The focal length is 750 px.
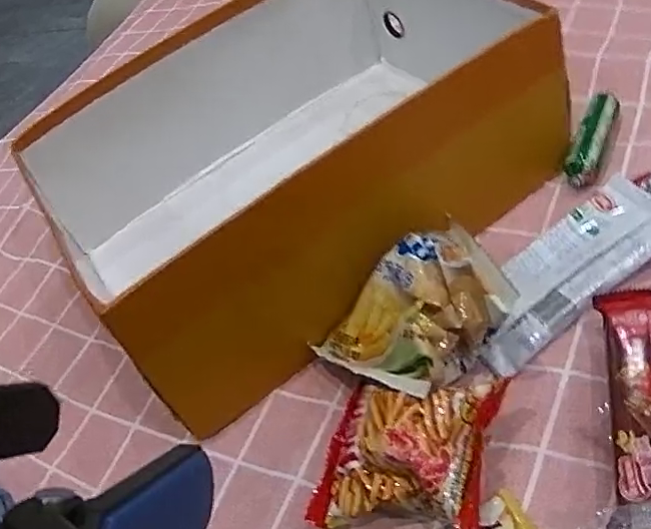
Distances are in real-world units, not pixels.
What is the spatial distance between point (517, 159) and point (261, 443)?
220 millimetres

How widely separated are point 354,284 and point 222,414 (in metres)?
0.101

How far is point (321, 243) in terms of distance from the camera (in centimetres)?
37.8

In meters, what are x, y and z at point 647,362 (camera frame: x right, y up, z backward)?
(0.147, -0.045, -0.320)

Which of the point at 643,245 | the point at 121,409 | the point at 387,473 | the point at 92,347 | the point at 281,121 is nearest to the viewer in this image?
the point at 387,473

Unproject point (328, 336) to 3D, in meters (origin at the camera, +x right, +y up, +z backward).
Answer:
(0.001, -0.040, -0.416)

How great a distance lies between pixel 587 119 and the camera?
45.8cm

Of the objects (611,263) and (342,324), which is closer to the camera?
(611,263)

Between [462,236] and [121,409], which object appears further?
[121,409]

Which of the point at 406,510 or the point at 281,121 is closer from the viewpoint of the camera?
the point at 406,510

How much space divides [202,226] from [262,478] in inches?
8.18

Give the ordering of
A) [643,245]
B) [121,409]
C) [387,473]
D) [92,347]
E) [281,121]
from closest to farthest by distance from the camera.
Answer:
[387,473] → [643,245] → [121,409] → [92,347] → [281,121]

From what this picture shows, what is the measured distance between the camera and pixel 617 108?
0.476m

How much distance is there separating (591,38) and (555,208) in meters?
0.197

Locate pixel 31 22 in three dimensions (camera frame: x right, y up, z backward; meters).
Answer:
(-0.936, 0.737, -2.122)

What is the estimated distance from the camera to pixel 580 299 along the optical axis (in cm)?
37.5

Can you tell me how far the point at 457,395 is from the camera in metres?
0.325

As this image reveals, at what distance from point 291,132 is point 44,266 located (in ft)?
0.715

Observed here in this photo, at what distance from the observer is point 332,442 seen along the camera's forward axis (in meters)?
0.353

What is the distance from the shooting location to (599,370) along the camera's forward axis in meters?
0.357

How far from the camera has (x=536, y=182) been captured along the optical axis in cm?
45.3

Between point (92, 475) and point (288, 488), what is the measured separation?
0.126m

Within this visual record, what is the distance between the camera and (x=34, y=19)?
2132 mm
